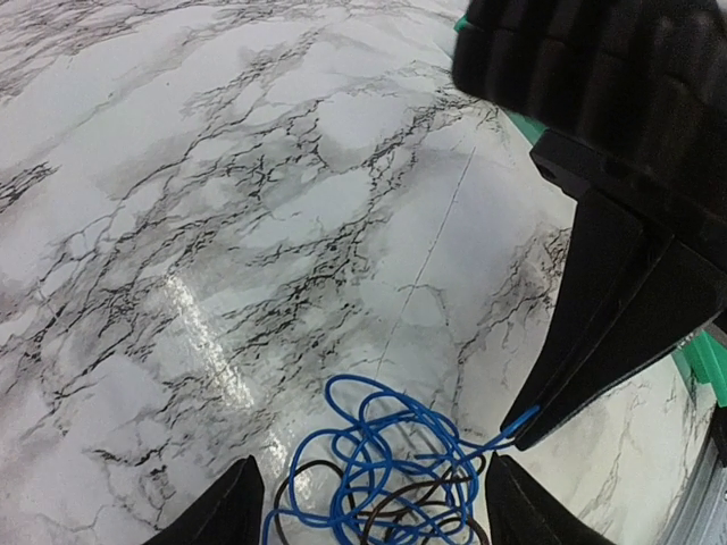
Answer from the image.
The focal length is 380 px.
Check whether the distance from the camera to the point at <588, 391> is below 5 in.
yes
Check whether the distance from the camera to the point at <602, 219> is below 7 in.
yes
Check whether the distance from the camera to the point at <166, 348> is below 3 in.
no
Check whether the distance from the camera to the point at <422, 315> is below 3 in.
no
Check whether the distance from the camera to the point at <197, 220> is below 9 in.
yes
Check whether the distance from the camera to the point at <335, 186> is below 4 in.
no
